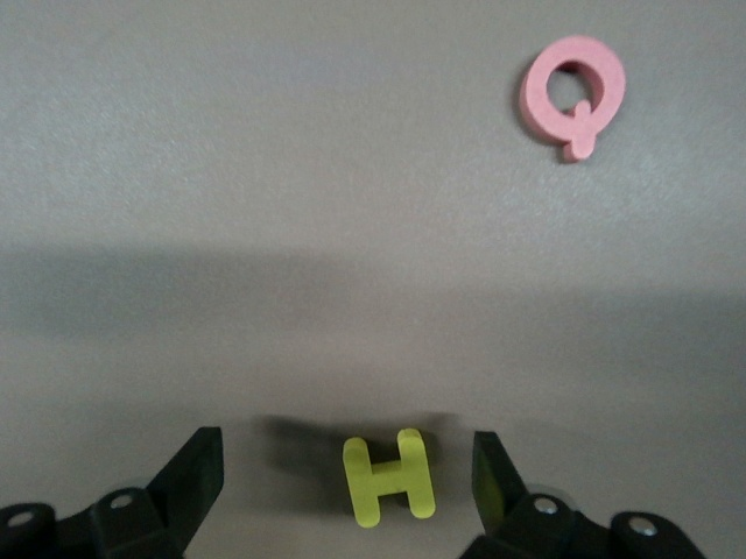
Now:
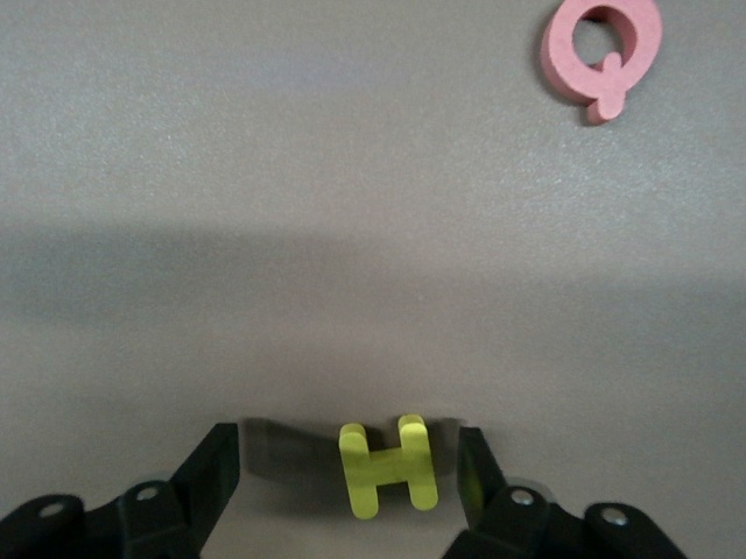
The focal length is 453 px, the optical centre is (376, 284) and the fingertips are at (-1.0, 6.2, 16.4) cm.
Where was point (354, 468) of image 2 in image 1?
[357, 480]
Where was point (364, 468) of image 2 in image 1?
[366, 480]
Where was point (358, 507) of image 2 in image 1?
[361, 516]
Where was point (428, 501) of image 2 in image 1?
[426, 510]
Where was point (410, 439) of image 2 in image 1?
[409, 453]
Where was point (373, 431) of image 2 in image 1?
[374, 444]
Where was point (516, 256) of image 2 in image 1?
[503, 282]
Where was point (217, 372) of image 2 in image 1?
[219, 384]
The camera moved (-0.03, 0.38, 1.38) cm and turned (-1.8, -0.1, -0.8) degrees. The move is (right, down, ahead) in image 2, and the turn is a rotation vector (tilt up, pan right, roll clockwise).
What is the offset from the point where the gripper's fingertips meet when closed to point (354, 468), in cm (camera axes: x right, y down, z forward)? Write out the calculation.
In image 1: (357, 480)
Lens distortion: small
Without the rotation = (357, 480) rotated by (1.8, 0.1, 0.8) degrees = (355, 463)
Disparity in y = 463 − 468 = -5 px, too small to triangulate
Estimated depth ≈ 14.7 cm
Right of the camera = (x − centre x) × depth / focal length = (354 − 376) × 14.7 / 453 = -0.7 cm
Down from the camera = (y − centre y) × depth / focal length = (468 − 284) × 14.7 / 453 = 6.0 cm
From the fingertips = (right, down, depth) − fingertips = (-0.7, 6.0, 14.7) − (-1.0, 6.2, 16.4) = (0.3, -0.2, -1.7) cm
Between the fingers? yes
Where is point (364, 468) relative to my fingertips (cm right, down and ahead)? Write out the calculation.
In image 1: (366, 480)
Lens distortion: small
Without the rotation = (366, 480) rotated by (1.8, 0.1, 0.8) degrees = (364, 463)
Disparity in y = 463 − 468 = -5 px, too small to triangulate
Estimated depth ≈ 14.7 cm
Right of the camera = (x − centre x) × depth / focal length = (364 − 376) × 14.7 / 453 = -0.4 cm
Down from the camera = (y − centre y) × depth / focal length = (468 − 284) × 14.7 / 453 = 6.0 cm
From the fingertips = (right, down, depth) − fingertips = (-0.4, 6.0, 14.7) − (-1.0, 6.2, 16.4) = (0.6, -0.2, -1.7) cm
Between the fingers? yes
